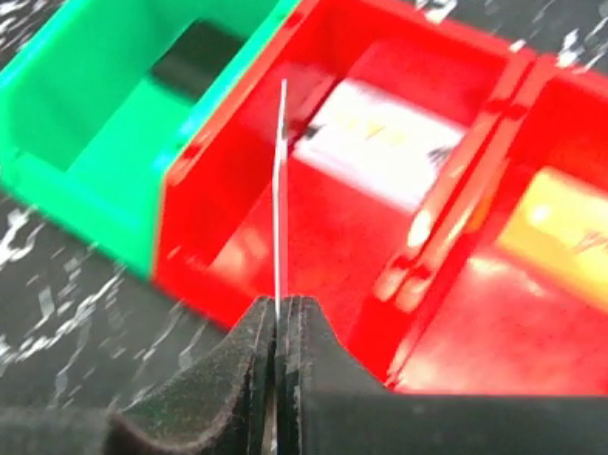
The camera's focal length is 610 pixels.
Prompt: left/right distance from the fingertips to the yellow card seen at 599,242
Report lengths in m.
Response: right 0.159 metres

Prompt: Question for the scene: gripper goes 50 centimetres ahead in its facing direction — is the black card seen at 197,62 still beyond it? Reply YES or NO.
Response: NO

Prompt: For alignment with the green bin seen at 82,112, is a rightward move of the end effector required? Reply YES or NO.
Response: NO

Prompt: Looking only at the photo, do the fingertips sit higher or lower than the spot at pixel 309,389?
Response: higher

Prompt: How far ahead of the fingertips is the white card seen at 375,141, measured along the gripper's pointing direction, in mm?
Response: 189 millimetres

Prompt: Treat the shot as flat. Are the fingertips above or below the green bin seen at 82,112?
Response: below

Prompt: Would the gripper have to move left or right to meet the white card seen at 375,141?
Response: right

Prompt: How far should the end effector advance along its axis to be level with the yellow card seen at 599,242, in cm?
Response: 11.5 centimetres

